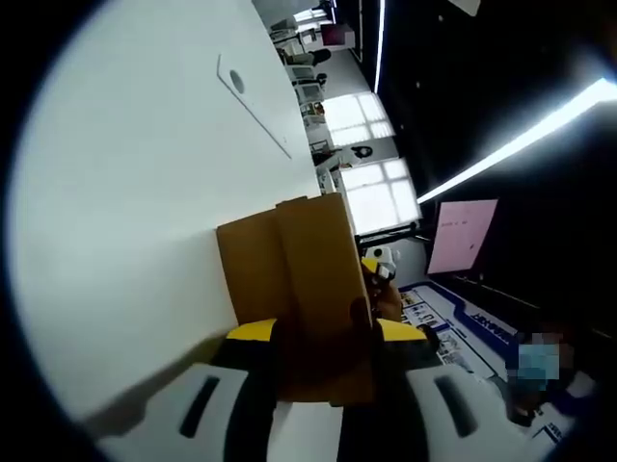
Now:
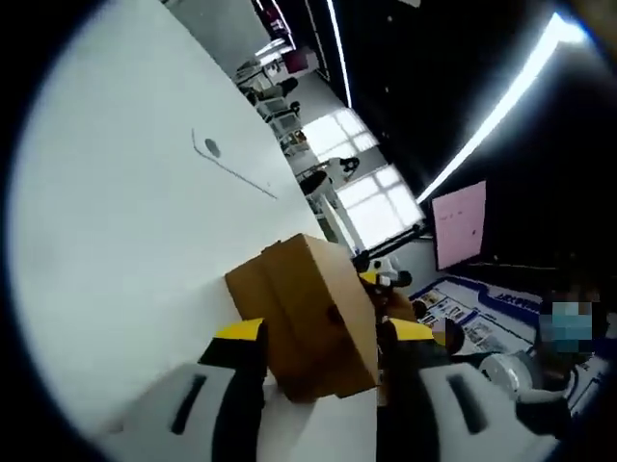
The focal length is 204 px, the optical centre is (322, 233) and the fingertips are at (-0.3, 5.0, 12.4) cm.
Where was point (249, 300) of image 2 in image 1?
[243, 261]
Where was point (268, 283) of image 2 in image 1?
[278, 244]
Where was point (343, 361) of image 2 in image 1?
[350, 364]
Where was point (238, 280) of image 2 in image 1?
[234, 235]
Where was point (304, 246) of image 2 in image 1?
[340, 208]
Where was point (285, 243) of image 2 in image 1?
[314, 200]
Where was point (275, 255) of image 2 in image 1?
[296, 212]
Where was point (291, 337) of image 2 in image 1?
[295, 322]
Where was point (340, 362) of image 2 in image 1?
[346, 365]
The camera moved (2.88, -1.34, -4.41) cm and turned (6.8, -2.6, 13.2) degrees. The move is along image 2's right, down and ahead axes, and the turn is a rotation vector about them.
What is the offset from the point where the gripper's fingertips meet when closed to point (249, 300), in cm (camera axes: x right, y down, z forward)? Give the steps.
Same point in image 1: (243, 261)
Lens distortion: too large to triangulate
Depth by eye ≈ 17.1 cm
Right of the camera ≈ -6.7 cm
Down from the camera ≈ 6.2 cm
From the fingertips = (right, down, depth) - fingertips = (-6.7, 6.2, 17.1) - (-0.3, 5.0, 12.4) = (-6.4, 1.2, 4.7) cm
Between the fingers? no
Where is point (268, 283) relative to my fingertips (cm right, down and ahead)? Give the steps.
Same point in image 1: (278, 244)
Lens distortion: too large to triangulate
Depth by eye ≈ 16.5 cm
Right of the camera ≈ -4.6 cm
Down from the camera ≈ 4.2 cm
From the fingertips = (right, down, depth) - fingertips = (-4.6, 4.2, 16.5) - (-0.3, 5.0, 12.4) = (-4.3, -0.8, 4.1) cm
Between the fingers? no
